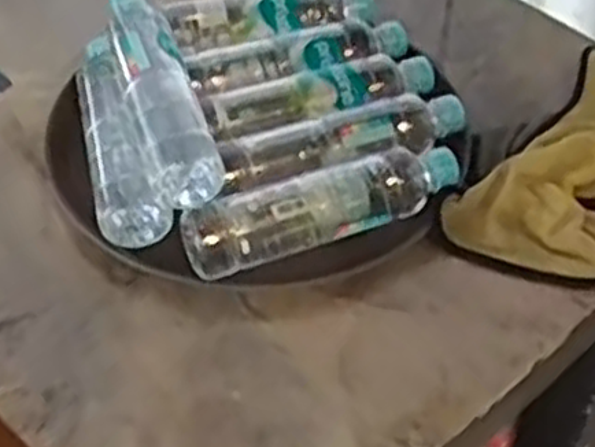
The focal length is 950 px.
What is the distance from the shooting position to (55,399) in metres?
0.635

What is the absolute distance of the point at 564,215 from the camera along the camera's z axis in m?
0.731

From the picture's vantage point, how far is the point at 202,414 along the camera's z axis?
0.629 m

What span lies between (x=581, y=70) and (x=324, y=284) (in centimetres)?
35.9

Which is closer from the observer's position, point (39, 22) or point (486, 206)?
point (486, 206)

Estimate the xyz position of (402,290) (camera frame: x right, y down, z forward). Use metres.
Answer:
(0.079, 0.050, 0.713)

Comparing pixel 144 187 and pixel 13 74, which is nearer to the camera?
pixel 144 187

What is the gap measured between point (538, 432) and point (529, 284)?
37.6cm

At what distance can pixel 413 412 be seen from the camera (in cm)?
64.0

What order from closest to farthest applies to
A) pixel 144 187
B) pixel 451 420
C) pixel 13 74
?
pixel 451 420, pixel 144 187, pixel 13 74

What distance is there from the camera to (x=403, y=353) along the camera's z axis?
0.669 meters

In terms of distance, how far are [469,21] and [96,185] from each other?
0.433 meters

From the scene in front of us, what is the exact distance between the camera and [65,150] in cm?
77.3

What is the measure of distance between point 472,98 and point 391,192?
0.640 feet

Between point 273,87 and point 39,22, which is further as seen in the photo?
point 39,22

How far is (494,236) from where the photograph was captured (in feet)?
2.400

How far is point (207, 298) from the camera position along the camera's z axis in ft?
2.280

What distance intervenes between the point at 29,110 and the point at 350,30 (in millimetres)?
296

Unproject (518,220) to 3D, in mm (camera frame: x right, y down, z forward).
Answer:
(173, -3, 741)

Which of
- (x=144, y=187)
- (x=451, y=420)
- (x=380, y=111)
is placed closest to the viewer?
(x=451, y=420)

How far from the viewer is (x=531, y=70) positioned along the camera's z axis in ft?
2.992

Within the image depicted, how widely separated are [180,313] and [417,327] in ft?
0.564

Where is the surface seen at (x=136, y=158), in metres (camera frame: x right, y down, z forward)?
(-0.120, -0.049, 0.714)
